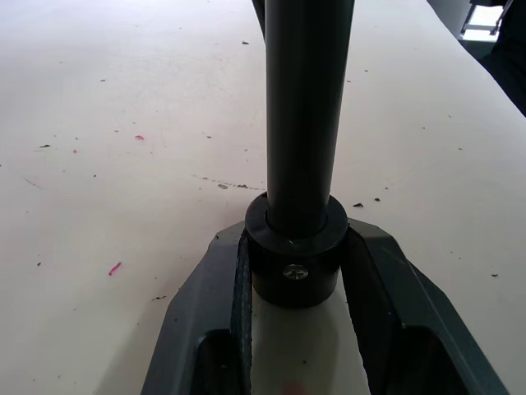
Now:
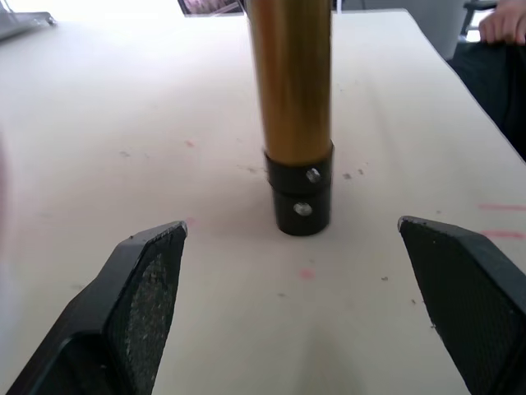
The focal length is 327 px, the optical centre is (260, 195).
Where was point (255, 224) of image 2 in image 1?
hidden
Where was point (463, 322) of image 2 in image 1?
on the gripper
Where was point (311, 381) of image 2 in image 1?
out of view
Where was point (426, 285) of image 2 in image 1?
on the gripper
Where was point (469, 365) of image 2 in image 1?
on the gripper
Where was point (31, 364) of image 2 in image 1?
on the gripper
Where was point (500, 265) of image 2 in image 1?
on the gripper
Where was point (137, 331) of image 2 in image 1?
on the gripper
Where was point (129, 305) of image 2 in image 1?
on the gripper
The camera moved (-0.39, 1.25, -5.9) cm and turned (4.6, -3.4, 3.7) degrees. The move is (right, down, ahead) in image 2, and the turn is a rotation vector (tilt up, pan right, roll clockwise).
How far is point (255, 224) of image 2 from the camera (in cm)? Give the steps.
In image 1: hidden, so can't triangulate
Depth by eye ≈ 16.9 cm
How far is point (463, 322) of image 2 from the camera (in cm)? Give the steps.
In image 1: it moves with the camera, so can't triangulate
Depth by eye ≈ 7.2 cm
